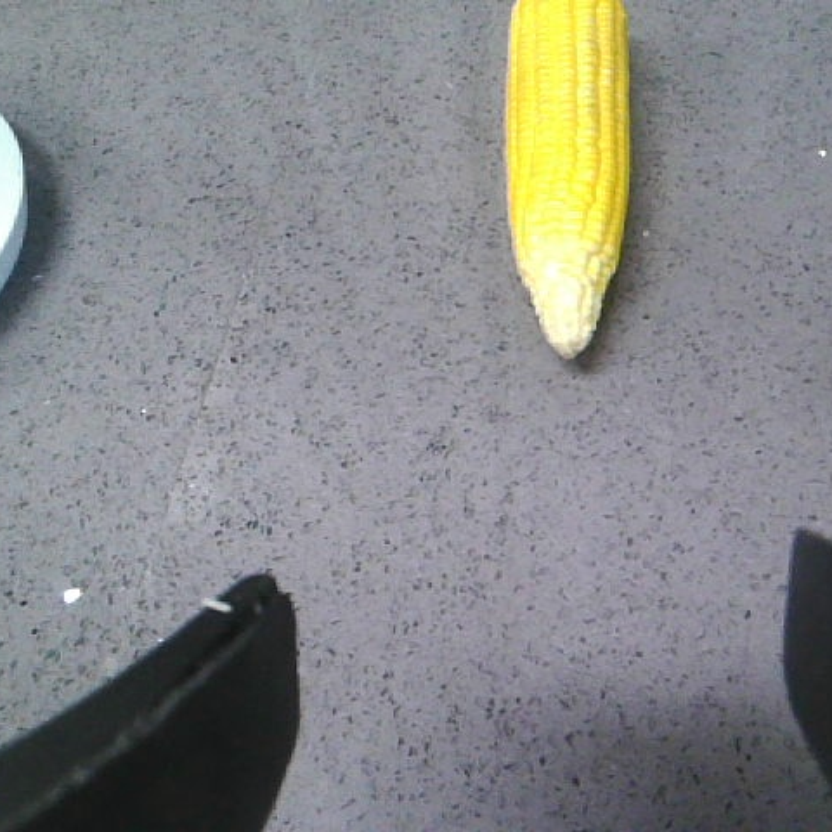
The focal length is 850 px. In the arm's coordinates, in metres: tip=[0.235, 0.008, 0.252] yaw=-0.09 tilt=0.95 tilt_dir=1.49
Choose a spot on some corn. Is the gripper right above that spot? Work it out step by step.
Corn: at (567, 44)
Going straight down, the gripper lands at: (563, 803)
Error right in the image ~ 0.011 m
Error up in the image ~ 0.257 m
Image right, in the arm's axes = (cos(yaw), sin(yaw)) = (cos(-0.09), sin(-0.09)) = (0.996, -0.090)
Image up, in the arm's axes = (-sin(yaw), cos(yaw)) = (0.090, 0.996)
Move = error right * image right + error up * image up = 0.011 * (0.996, -0.090) + 0.257 * (0.090, 0.996) = (0.034, 0.255) m
Target = tip + move = (0.235, 0.008) + (0.034, 0.255) = (0.269, 0.263) m
Length of the move = sqrt(0.034**2 + 0.255**2) = 0.257 m
Lined up (within 0.02 m)? 0.257 >= 0.02, so no
